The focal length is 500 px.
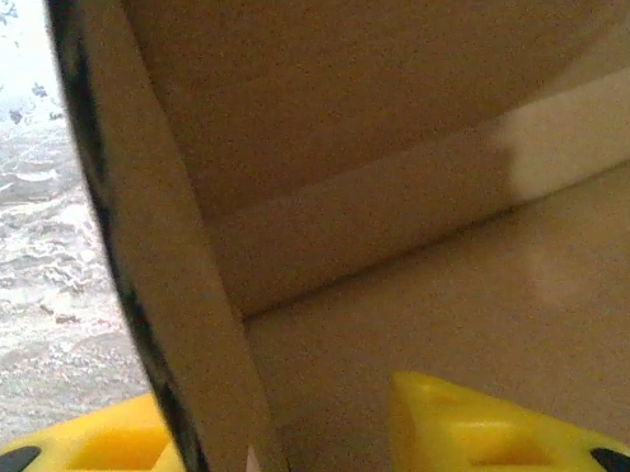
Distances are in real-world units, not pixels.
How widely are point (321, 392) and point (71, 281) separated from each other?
0.468 ft

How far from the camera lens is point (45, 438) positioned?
0.220ft

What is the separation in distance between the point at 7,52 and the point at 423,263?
1.311ft

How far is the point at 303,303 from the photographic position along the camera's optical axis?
0.204 meters

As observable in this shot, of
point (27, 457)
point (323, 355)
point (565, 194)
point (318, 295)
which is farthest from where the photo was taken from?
point (565, 194)

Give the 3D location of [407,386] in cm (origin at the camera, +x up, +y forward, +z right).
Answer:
(-2.5, 8.4, 1.5)

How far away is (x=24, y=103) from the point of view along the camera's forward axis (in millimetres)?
434

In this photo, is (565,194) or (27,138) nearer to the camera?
(565,194)

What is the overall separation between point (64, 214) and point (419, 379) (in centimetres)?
26.5

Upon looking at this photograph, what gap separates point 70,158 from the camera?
34.9 centimetres

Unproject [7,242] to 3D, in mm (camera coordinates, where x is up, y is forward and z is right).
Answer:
(-4, 274, -172)

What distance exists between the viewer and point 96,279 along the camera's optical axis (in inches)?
9.45

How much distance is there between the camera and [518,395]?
16.0cm

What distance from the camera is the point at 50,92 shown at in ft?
1.431

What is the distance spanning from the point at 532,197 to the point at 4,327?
0.245m

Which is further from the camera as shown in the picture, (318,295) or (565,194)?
(565,194)

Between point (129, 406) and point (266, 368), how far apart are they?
0.108 metres

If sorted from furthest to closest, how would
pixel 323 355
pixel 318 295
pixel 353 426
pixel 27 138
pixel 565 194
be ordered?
1. pixel 27 138
2. pixel 565 194
3. pixel 318 295
4. pixel 323 355
5. pixel 353 426

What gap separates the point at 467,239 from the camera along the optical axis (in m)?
0.219

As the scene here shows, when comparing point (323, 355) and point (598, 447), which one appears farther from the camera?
point (323, 355)

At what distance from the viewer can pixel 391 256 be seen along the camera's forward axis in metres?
0.212

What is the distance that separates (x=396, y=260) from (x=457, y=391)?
0.134 meters

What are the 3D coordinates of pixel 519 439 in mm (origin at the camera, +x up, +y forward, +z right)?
(-29, 71, 29)
